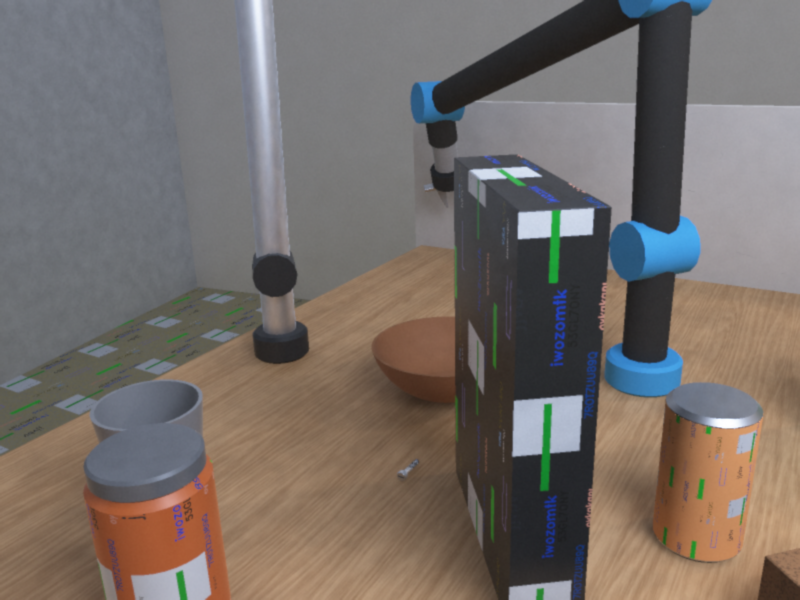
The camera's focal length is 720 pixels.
Is distance camera to the jar at pixel x=156, y=515 smaller than 20 centimeters?
No
I want to know how far the can at pixel x=706, y=470 is from the camera.
About 52 centimeters.
Estimate depth: the box at pixel x=528, y=368.
Somewhere near 42 centimeters.
Check whether the distance from the camera to pixel x=700, y=459 is below 100 centimeters.
Yes
Now determine: pixel x=631, y=45 or pixel x=578, y=516, which is farther from the camera?
Pixel x=631, y=45 is further.
Is the separation between pixel x=733, y=9 and the camera under 550 centimeters?
Yes
Give the depth of pixel x=716, y=550 relative to the camera.
About 54 centimeters from the camera.
